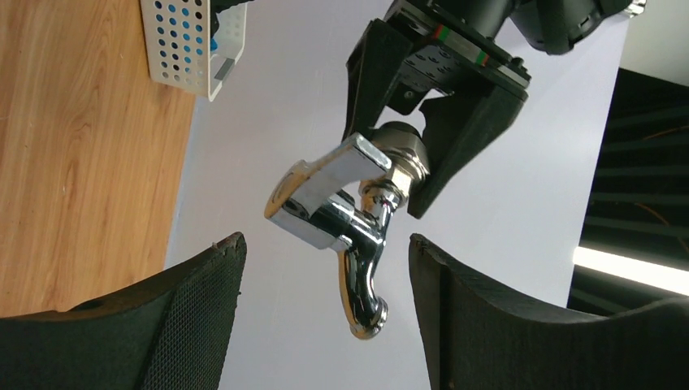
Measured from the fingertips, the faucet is 1.9 cm away.
